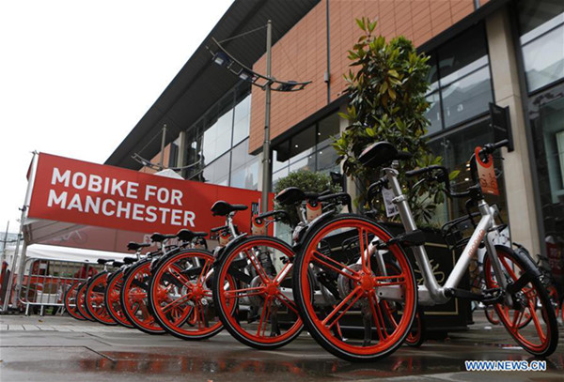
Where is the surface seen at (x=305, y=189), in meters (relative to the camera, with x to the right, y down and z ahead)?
(0.74, -0.06, 13.48)

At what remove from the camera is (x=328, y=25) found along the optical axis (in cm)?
1695

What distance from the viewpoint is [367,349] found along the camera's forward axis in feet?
6.87

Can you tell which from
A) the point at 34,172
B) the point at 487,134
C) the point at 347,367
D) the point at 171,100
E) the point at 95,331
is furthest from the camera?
the point at 171,100

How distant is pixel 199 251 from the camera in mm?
4391

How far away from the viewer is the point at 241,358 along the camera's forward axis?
2332 mm

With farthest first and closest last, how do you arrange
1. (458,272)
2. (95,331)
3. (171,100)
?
(171,100), (95,331), (458,272)

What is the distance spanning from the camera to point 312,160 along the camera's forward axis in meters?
17.3

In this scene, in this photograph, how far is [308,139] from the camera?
17844 millimetres

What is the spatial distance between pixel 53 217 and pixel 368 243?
820 centimetres

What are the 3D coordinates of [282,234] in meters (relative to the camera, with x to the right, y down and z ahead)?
(0.02, 1.92, 18.55)

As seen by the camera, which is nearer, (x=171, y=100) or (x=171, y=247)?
(x=171, y=247)

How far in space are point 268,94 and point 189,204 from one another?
3479 mm

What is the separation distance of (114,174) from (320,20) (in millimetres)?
11890

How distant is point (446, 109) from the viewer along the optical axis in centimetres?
1181

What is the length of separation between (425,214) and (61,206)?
7482 mm

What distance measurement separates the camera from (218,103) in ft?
88.8

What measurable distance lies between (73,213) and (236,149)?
49.6 ft

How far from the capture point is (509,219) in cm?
964

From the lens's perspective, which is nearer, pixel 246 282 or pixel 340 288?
pixel 340 288

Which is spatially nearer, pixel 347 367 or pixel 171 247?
pixel 347 367

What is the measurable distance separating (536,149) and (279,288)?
9.02 m

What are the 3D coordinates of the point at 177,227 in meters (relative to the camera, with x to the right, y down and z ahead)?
(-2.53, 0.88, 10.06)
